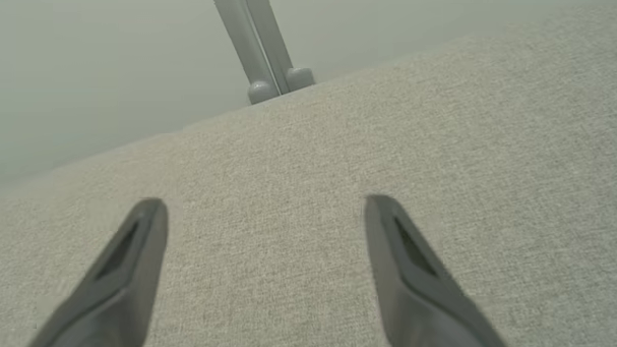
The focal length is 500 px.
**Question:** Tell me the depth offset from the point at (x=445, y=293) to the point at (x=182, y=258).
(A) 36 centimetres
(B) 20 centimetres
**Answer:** B

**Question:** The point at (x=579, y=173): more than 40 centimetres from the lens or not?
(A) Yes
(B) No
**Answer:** B

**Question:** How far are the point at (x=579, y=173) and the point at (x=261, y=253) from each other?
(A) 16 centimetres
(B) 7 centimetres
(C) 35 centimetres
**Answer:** A

